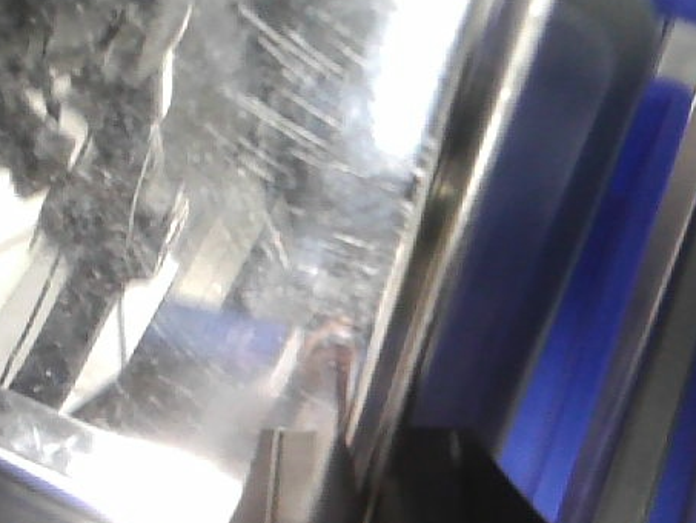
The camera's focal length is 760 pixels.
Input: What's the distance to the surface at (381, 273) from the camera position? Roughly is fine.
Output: 0.13 metres
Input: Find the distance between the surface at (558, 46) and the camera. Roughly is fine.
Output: 0.20 metres
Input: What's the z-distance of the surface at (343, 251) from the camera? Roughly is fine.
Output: 0.14 metres
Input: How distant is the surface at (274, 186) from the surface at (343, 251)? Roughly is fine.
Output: 0.02 metres
